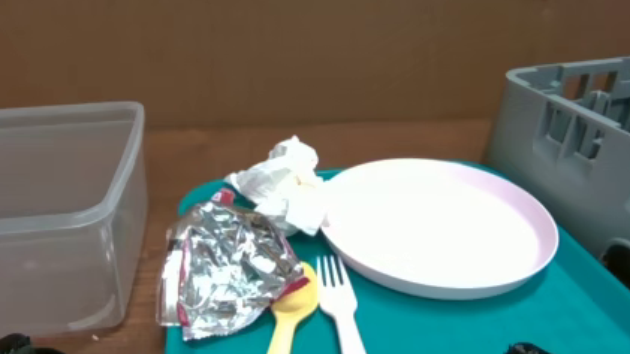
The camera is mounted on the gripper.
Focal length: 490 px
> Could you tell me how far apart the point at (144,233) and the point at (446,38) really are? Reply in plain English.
They're about 414 millimeters apart.
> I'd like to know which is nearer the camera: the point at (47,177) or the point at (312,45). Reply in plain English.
Should be the point at (47,177).
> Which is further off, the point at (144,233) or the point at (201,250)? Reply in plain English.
I think the point at (144,233).
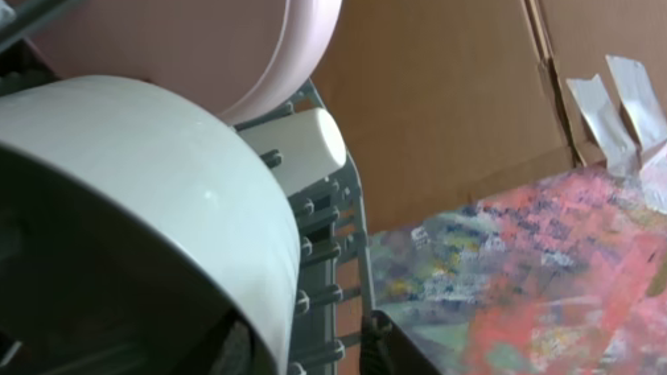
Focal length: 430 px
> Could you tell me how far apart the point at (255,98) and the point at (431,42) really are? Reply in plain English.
They're about 637 millimeters apart.
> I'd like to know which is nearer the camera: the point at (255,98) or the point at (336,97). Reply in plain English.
Should be the point at (255,98).
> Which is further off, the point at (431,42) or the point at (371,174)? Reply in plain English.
I think the point at (371,174).
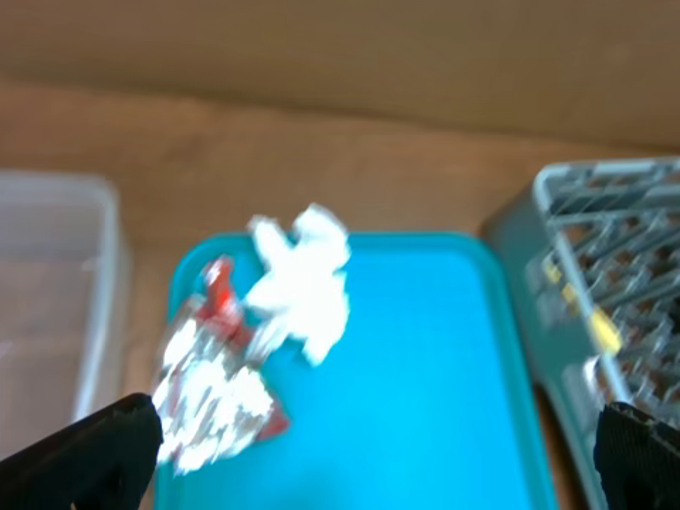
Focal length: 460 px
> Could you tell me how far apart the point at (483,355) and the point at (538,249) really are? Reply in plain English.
They're about 111 millimeters apart.
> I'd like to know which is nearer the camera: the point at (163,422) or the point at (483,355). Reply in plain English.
Should be the point at (163,422).
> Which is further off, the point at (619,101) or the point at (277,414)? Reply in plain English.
I think the point at (619,101).
